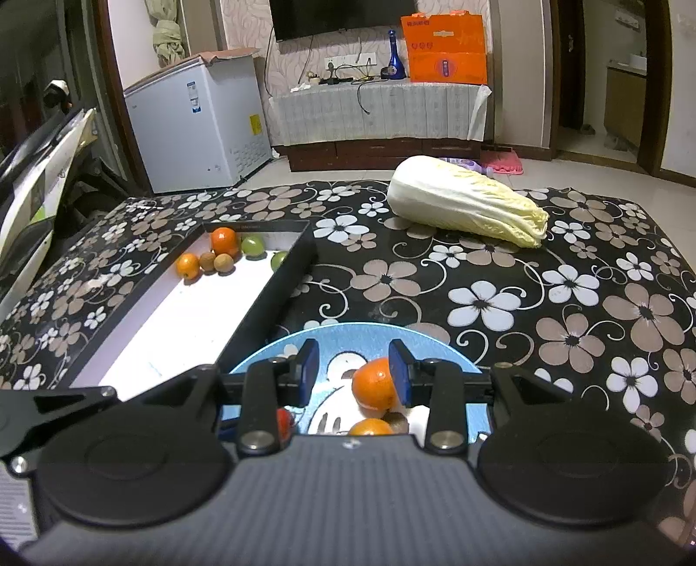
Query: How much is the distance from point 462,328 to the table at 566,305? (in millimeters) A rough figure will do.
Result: 118 mm
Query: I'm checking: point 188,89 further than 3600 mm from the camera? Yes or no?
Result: No
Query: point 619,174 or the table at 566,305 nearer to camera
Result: The table at 566,305
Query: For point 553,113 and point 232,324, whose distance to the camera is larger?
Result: Point 553,113
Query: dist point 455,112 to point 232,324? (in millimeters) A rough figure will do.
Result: 1619 mm
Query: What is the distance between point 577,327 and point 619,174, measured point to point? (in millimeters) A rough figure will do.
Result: 2283 mm
